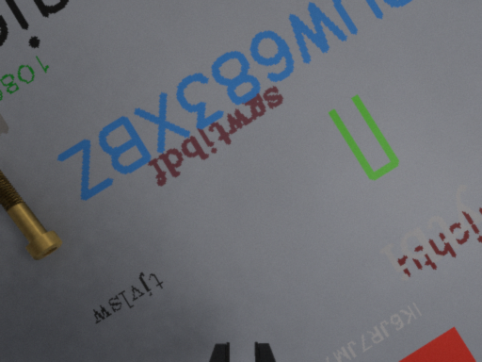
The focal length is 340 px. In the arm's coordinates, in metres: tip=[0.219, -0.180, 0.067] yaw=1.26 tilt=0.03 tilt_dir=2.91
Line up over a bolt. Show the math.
Bolt: pixel (27, 222)
Going straight down, the gripper lands at: (242, 325)
Error right in the picture ~ -0.089 m
Error up in the picture ~ 0.048 m
Picture right, in the arm's axes = (cos(yaw), sin(yaw)) = (cos(1.26), sin(1.26)) = (0.306, 0.952)
Picture up, in the arm's axes = (-sin(yaw), cos(yaw)) = (-0.952, 0.306)
Move = error right * picture right + error up * picture up = -0.089 * (0.306, 0.952) + 0.048 * (-0.952, 0.306) = (-0.073, -0.070) m
New position = tip + move = (0.219, -0.180) + (-0.073, -0.070) = (0.146, -0.250) m
Length of the move = sqrt((-0.073)**2 + (-0.070)**2) = 0.101 m
Lined up to begin with (within 0.02 m)? 0.101 >= 0.02, so no
